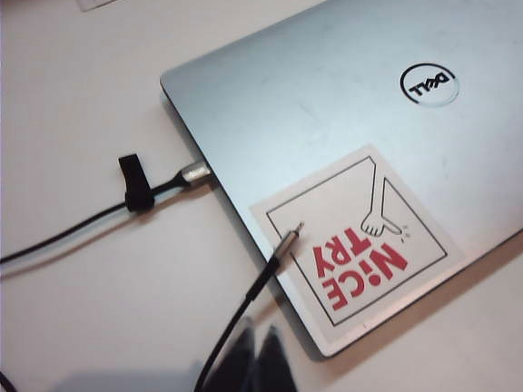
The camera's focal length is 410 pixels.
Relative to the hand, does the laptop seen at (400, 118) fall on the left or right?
Right!
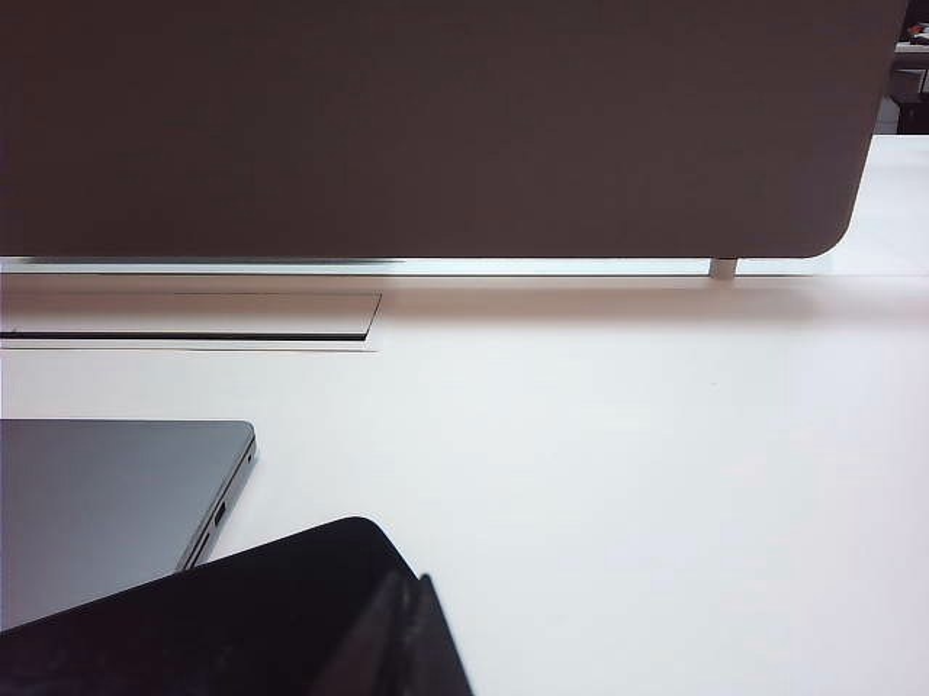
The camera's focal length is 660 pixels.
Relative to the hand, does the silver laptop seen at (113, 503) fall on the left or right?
Left!
